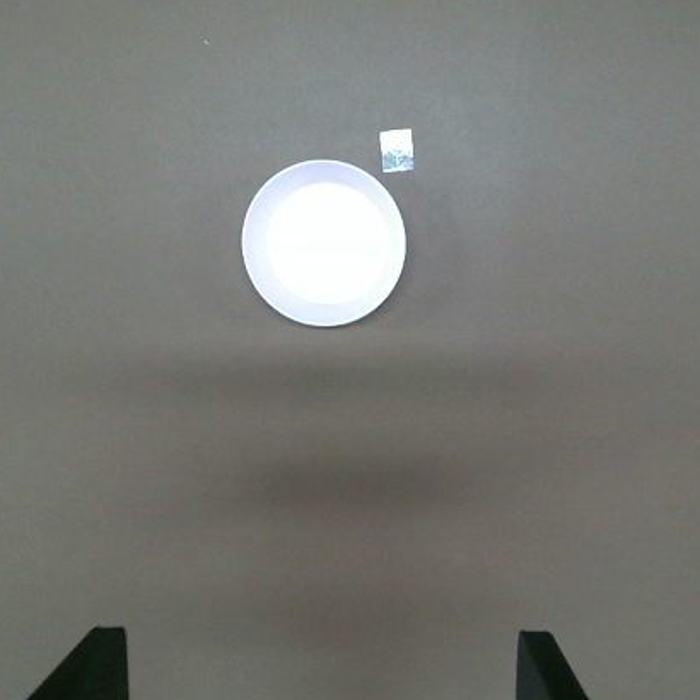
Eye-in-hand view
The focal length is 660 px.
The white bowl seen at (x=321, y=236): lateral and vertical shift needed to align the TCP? left by 2.6cm, up by 15.4cm
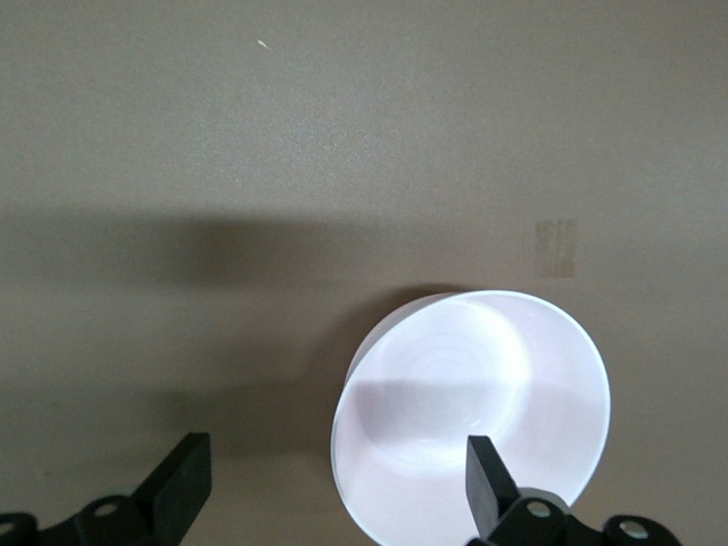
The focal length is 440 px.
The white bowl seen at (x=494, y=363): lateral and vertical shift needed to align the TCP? right by 7.4cm, up by 1.4cm
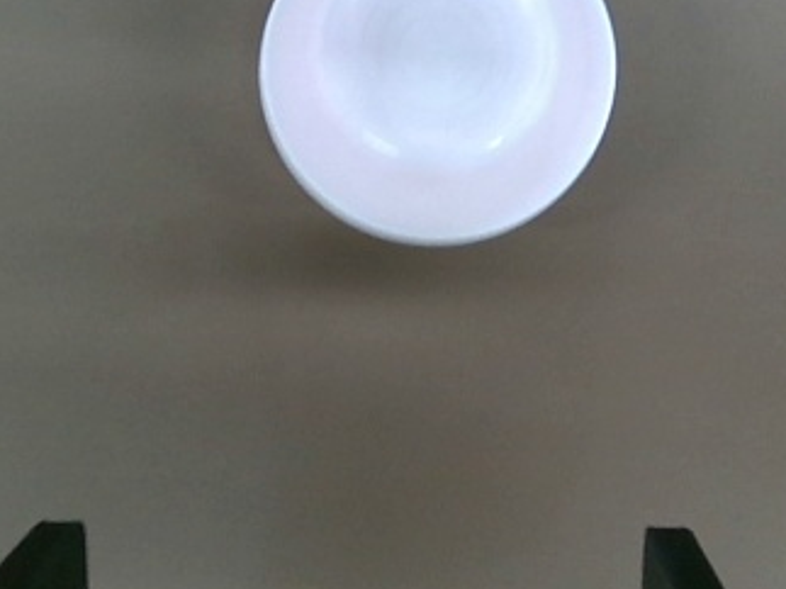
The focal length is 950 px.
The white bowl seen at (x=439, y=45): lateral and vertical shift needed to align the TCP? right by 1.4cm, up by 9.9cm
